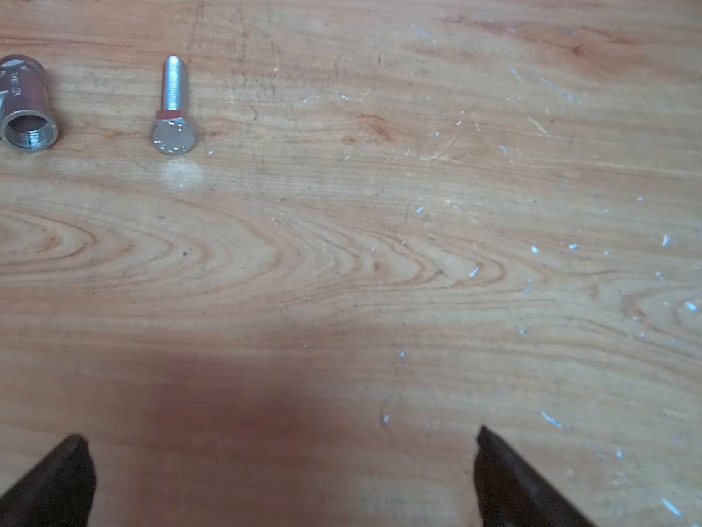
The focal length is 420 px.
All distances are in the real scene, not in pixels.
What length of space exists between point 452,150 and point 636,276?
94 millimetres

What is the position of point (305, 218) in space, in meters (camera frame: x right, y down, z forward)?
(-0.022, -0.020, 0.196)

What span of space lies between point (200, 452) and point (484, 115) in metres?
0.215

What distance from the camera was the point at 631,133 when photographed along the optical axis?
0.257 meters

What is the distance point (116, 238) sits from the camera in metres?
0.175

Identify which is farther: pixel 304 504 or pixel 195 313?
pixel 195 313

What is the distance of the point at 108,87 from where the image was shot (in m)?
0.218

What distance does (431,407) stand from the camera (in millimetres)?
166

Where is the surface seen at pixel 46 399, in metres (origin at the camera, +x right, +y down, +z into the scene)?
(-0.111, 0.047, 0.142)

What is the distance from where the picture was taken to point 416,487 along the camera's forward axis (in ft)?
0.502

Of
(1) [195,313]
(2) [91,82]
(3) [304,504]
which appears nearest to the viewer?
(3) [304,504]

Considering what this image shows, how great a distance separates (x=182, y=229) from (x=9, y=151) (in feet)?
0.352

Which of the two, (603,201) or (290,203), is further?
(603,201)

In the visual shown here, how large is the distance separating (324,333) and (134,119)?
0.151 m

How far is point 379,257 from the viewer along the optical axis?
0.193 meters

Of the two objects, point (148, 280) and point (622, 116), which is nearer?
point (148, 280)

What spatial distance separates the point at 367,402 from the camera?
0.534ft

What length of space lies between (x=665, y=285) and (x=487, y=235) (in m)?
0.074

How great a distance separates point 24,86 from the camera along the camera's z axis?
181 millimetres

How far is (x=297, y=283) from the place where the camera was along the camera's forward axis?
0.180 metres

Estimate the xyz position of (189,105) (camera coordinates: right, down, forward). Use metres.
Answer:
(-0.092, -0.084, 0.220)

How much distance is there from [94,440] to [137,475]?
20mm

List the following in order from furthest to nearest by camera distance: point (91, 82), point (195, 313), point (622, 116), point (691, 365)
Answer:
point (622, 116), point (91, 82), point (691, 365), point (195, 313)
